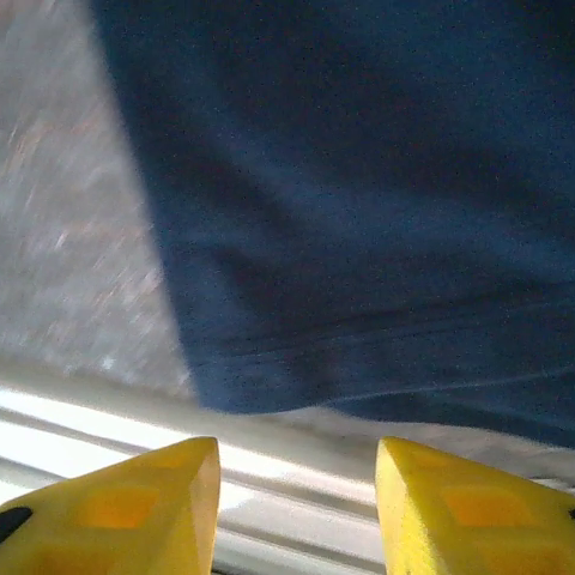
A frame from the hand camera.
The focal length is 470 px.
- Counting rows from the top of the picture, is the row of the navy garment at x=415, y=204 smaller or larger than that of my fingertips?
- smaller
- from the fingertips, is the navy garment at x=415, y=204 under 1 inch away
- no
